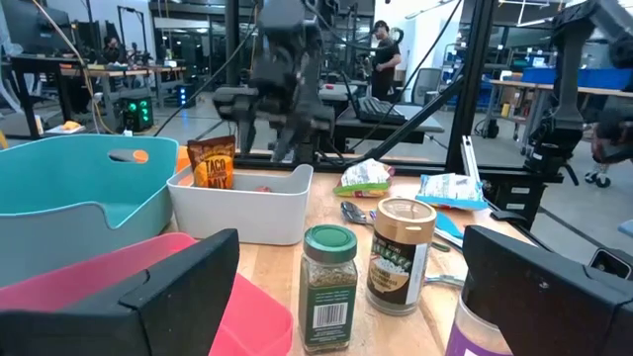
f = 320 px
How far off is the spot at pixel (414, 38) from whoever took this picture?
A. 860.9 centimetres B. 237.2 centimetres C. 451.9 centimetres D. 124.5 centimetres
C
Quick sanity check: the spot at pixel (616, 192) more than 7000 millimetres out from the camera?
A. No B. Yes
A
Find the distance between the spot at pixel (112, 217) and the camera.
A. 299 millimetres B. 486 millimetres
B
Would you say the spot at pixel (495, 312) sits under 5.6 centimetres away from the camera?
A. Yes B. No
B
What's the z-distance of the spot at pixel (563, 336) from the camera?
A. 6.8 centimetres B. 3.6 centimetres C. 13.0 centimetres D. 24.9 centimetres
A
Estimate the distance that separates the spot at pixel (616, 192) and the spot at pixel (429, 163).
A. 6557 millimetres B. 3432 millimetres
B
